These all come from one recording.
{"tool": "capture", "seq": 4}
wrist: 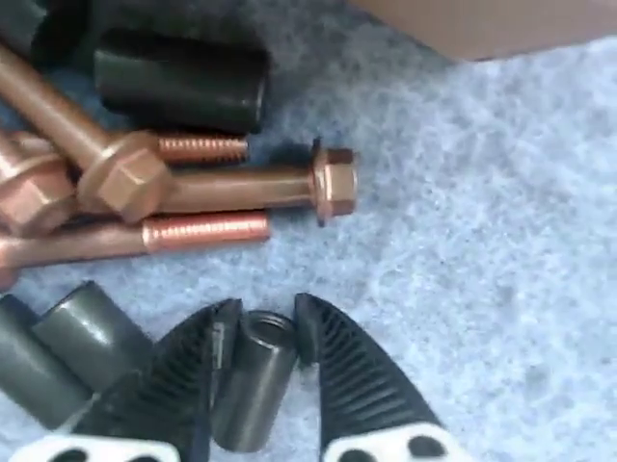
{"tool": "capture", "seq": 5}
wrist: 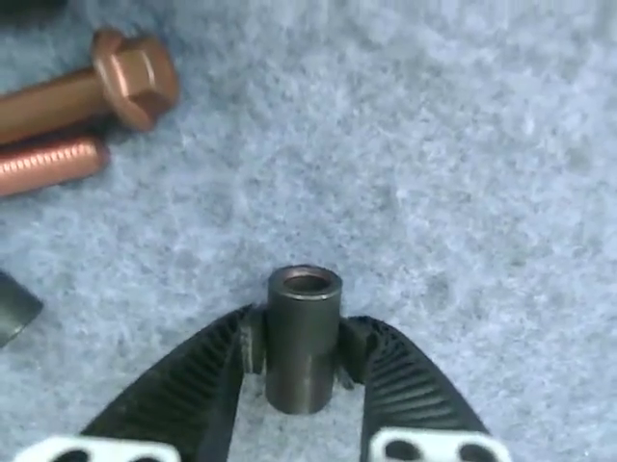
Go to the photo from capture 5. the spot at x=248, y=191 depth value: 11.5 cm
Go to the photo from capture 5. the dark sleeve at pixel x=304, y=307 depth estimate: 10.4 cm
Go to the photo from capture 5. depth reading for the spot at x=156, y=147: 11.0 cm
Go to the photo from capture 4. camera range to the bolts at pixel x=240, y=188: 10.2 cm
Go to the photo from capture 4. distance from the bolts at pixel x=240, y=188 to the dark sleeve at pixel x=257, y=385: 4.9 cm
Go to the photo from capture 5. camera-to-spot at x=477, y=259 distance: 12.0 cm
